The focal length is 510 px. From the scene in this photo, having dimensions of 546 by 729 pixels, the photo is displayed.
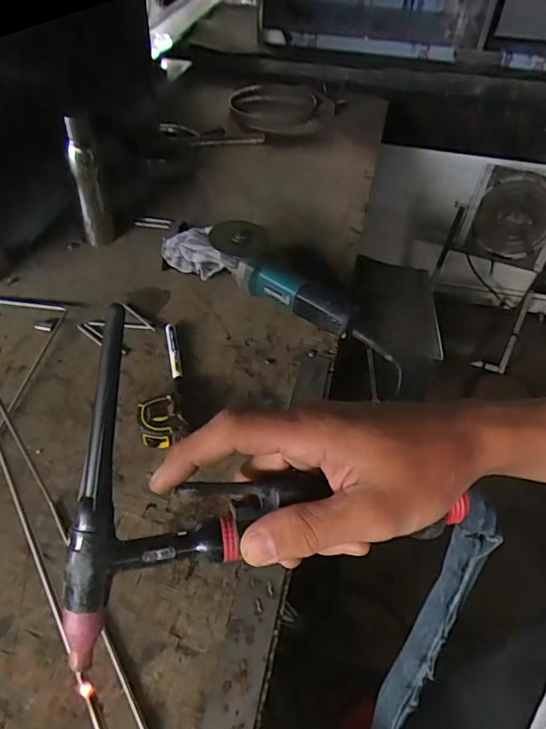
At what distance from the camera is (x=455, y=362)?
1851 mm

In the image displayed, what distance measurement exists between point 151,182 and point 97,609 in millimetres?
1077

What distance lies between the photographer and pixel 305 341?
2.746 feet

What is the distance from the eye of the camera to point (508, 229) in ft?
5.744

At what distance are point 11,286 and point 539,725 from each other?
36.19 inches

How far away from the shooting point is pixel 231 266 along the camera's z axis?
2.898 feet

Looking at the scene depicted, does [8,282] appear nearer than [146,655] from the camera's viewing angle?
No

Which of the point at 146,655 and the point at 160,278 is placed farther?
the point at 160,278

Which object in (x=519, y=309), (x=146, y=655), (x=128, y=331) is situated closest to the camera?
(x=146, y=655)

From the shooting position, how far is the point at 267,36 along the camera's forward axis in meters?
1.744

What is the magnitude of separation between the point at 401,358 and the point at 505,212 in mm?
1015

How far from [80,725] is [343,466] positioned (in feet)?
1.384

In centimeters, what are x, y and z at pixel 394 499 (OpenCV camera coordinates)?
(5.5, 6.0, 22.8)

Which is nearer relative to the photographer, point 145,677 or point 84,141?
point 145,677

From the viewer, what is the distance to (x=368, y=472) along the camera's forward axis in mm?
231

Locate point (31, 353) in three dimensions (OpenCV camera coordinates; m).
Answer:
(-0.369, -0.017, 0.777)

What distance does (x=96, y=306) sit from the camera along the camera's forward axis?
863 millimetres

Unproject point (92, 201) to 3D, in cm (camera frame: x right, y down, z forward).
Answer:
(-32.9, -29.6, 92.7)

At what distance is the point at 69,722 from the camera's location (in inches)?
18.41

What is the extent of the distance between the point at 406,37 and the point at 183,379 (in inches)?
60.58

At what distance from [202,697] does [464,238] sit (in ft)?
5.735

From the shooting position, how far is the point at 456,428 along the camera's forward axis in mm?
246

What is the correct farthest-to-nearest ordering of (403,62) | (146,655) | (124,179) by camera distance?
(403,62) → (124,179) → (146,655)
